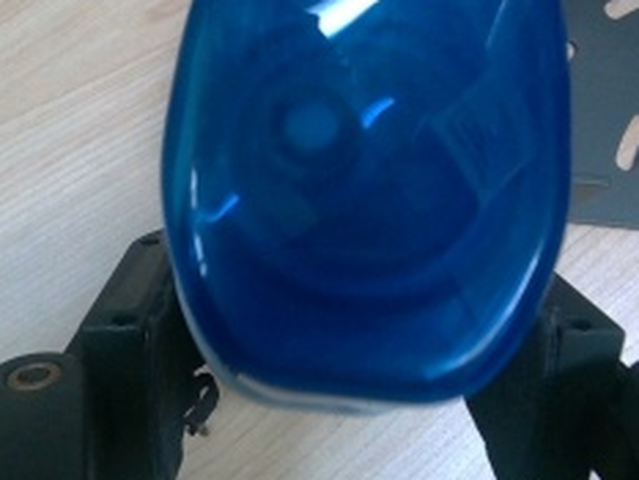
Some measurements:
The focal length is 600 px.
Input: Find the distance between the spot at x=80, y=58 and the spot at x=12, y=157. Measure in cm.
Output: 4.6 centimeters.
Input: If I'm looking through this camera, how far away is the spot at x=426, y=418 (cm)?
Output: 20.4 centimeters.
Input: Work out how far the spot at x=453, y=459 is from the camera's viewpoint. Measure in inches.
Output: 8.0 inches.
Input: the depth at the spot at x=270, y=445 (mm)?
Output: 196 millimeters.
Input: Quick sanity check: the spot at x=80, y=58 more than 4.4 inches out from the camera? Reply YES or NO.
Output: YES.
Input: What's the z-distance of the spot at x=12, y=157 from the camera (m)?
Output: 0.210 meters.
